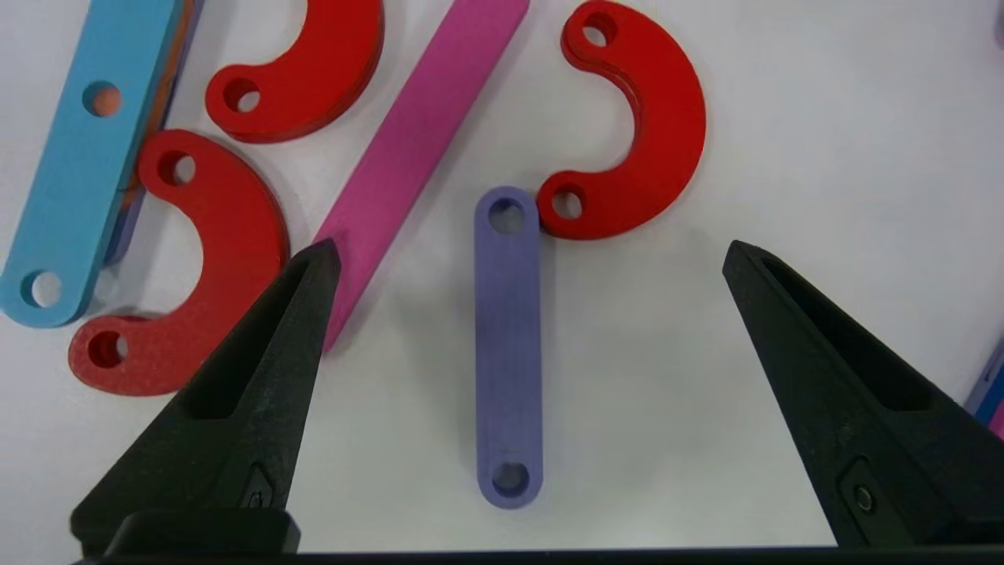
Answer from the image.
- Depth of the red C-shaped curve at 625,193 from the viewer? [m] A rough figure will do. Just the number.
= 0.14
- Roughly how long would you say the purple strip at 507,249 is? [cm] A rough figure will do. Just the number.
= 9
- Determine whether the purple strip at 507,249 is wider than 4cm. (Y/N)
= N
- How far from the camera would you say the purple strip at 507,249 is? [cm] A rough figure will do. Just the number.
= 14
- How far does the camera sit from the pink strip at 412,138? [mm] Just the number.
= 137
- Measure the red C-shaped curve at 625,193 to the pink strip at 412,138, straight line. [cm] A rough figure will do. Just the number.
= 6
